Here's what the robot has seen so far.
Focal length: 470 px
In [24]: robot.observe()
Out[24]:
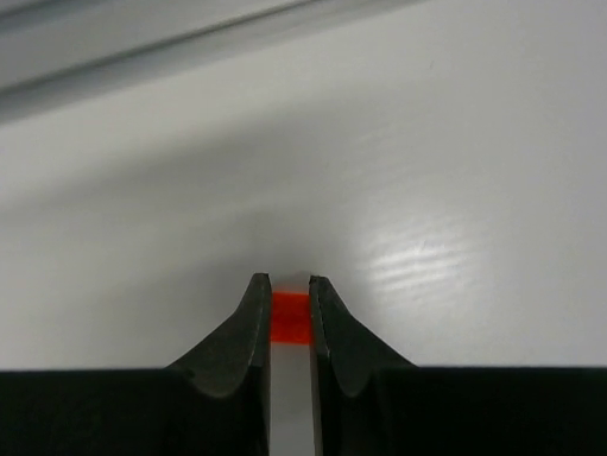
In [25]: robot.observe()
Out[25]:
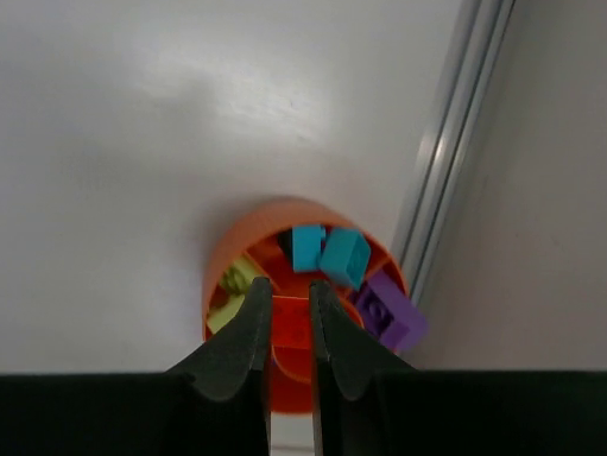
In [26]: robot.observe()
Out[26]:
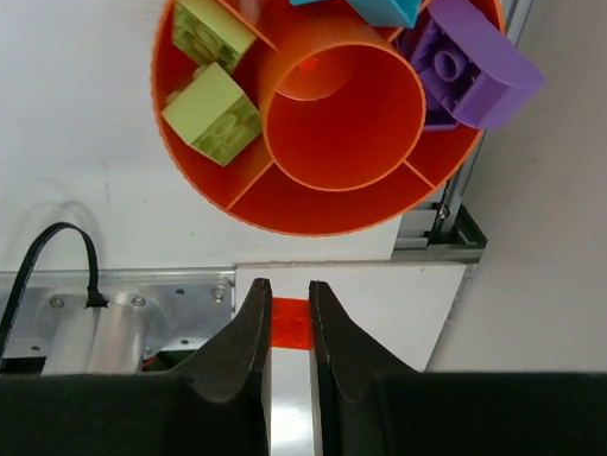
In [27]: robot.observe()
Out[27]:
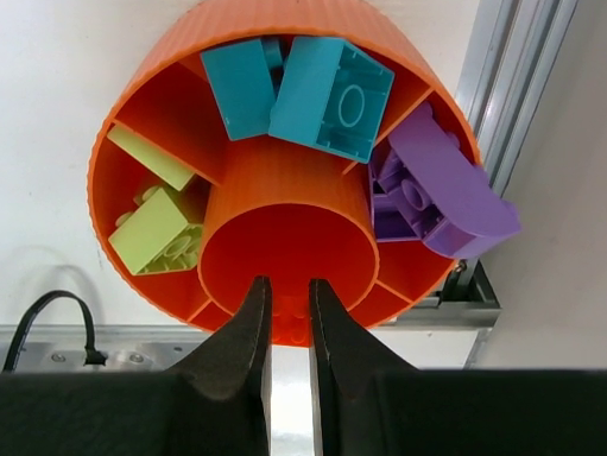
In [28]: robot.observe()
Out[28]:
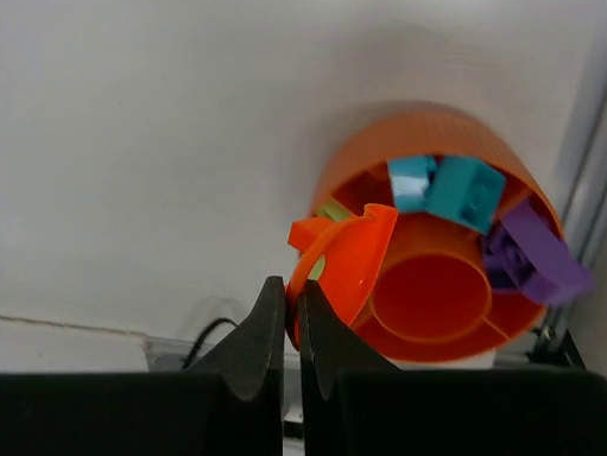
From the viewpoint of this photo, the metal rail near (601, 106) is 31 centimeters away.
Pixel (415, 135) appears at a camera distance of 25 centimeters.
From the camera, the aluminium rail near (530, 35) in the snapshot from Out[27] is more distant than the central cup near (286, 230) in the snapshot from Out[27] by 4 centimeters.
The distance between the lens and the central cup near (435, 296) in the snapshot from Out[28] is 28 centimeters.
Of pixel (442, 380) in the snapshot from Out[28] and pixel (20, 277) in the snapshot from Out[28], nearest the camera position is pixel (442, 380) in the snapshot from Out[28].
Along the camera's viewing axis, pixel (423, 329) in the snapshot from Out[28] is 27 centimeters out.
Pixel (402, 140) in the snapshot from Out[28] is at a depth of 25 centimeters.
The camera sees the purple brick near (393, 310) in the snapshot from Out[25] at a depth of 32 centimeters.
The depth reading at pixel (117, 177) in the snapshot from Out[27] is 18 centimeters.
